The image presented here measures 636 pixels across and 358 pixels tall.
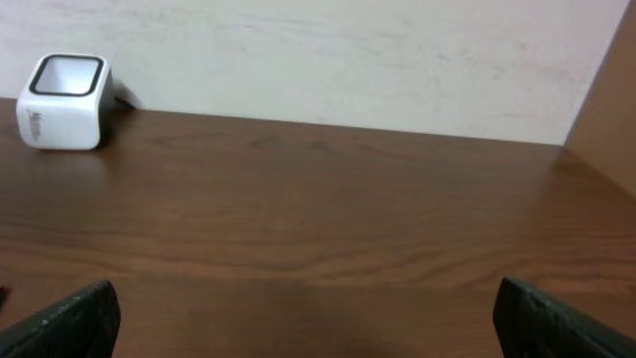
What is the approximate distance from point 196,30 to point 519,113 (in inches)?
20.08

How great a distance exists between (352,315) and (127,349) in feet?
0.517

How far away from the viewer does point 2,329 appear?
9.25 inches

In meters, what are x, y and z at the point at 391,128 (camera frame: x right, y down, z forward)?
(0.117, -0.080, 0.605)

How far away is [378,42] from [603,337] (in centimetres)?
52.0

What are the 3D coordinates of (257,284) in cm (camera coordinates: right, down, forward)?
(-4.8, 8.5, 29.9)

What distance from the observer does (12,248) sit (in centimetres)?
29.4

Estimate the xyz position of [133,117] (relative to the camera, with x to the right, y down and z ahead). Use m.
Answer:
(-0.269, -0.090, 0.532)

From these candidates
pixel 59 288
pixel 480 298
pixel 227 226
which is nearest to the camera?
pixel 59 288

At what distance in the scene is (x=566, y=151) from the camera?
0.622 metres

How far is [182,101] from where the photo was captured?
1.825 ft

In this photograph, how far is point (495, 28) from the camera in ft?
1.772

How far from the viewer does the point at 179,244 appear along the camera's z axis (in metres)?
0.325

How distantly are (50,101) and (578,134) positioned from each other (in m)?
0.745

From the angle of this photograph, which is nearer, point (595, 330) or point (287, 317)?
point (595, 330)

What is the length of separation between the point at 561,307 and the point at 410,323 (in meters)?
0.226

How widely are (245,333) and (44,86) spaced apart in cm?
38.6

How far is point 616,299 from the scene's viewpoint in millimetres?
339

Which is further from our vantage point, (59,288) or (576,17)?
(576,17)

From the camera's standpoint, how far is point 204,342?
9.81 inches

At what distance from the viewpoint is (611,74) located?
56.3 cm

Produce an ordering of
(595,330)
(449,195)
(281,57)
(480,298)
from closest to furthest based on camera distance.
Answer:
(595,330), (480,298), (449,195), (281,57)

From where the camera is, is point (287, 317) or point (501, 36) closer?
point (287, 317)
